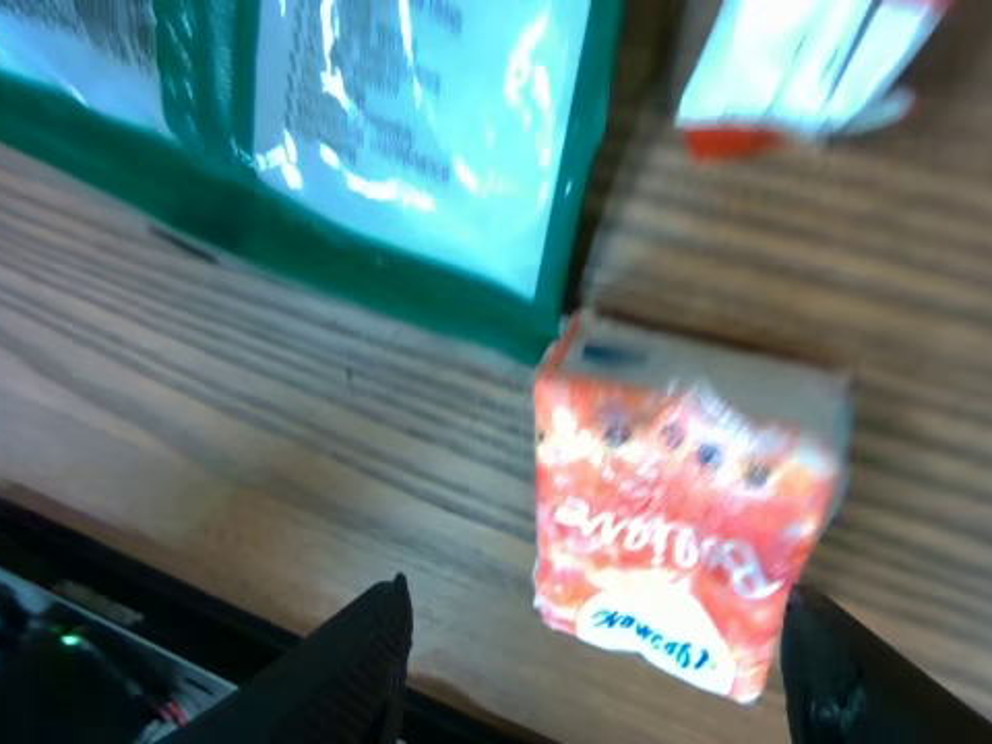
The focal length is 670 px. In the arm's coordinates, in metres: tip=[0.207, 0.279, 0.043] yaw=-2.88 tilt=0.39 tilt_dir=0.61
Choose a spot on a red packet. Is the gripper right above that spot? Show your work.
Red packet: pixel (691, 430)
Going straight down, the gripper lands at: (655, 485)
Offset right in the picture ≈ 0.006 m
Offset up in the picture ≈ 0.013 m
Picture right, in the arm's axes = (cos(yaw), sin(yaw)) = (cos(-2.88), sin(-2.88)) = (-0.966, -0.259)
Picture up, in the arm's axes = (-sin(yaw), cos(yaw)) = (0.259, -0.966)
Move = offset right × picture right + offset up × picture up = 0.006 × (-0.966, -0.259) + 0.013 × (0.259, -0.966) = (-0.002, -0.014) m
Target = tip + move = (0.207, 0.279) + (-0.002, -0.014) = (0.205, 0.265) m
Distance to move = √((-0.002)² + (-0.014)²) = 0.014 m
Lined up (within 0.02 m)? 0.014 < 0.02, so yes
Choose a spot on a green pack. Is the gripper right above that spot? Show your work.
Green pack: pixel (356, 137)
Going straight down, the gripper lands at: (655, 485)
Offset right in the picture ≈ -0.061 m
Offset up in the picture ≈ 0.051 m
Picture right, in the arm's axes = (cos(yaw), sin(yaw)) = (cos(-2.88), sin(-2.88)) = (-0.966, -0.259)
Picture up, in the arm's axes = (-sin(yaw), cos(yaw)) = (0.259, -0.966)
Move = offset right × picture right + offset up × picture up = -0.061 × (-0.966, -0.259) + 0.051 × (0.259, -0.966) = (0.072, -0.033) m
Target = tip + move = (0.207, 0.279) + (0.072, -0.033) = (0.279, 0.246) m
Distance to move = √(0.072² + (-0.033)²) = 0.079 m
Lined up (within 0.02 m)? 0.079 ≥ 0.02, so no
